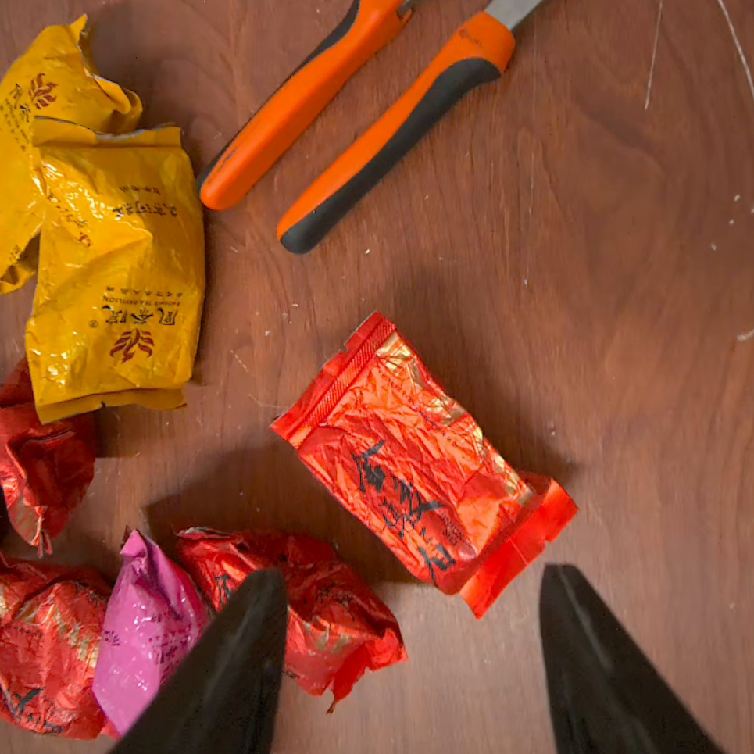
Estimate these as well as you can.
Toward the red tea bag seen at (391, 444), how far does the yellow tea bag seen at (116, 318) need to go in each camera direction: left/right, up/down, forward/back?
Answer:
10.1 cm to the right / 3.9 cm down / 1.6 cm back
Would the red tea bag seen at (391, 444) be too wide for fingers opened to 3 cm? True or false?
Answer:
true
Is the yellow tea bag seen at (116, 318) thinner than 9.2 cm in width? True or false?
Answer:
true
